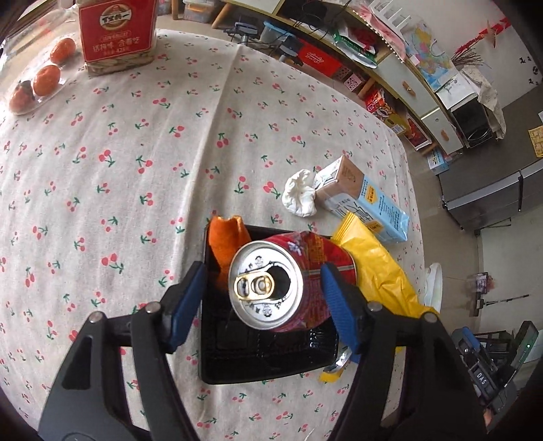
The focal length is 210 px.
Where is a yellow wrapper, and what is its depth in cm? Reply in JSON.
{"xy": [376, 268], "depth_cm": 14.0}
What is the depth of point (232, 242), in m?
0.107
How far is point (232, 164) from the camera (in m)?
0.183
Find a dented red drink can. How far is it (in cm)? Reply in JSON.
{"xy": [271, 281], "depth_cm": 9.1}
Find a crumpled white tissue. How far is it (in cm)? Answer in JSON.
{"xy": [298, 196], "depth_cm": 18.7}
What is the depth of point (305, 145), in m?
0.227
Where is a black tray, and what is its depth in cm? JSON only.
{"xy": [271, 367], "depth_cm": 12.8}
